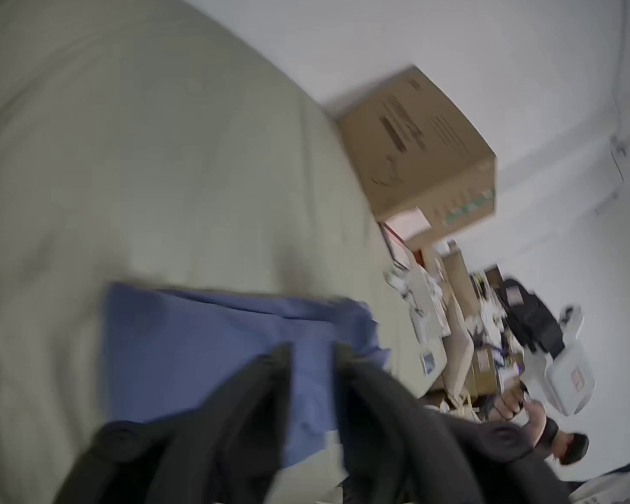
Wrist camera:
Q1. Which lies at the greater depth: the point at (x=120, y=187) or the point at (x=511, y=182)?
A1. The point at (x=511, y=182)

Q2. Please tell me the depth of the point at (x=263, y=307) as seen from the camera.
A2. 0.273 m

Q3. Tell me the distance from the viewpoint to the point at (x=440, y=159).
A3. 0.756 m

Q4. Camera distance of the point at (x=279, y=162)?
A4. 0.455 m

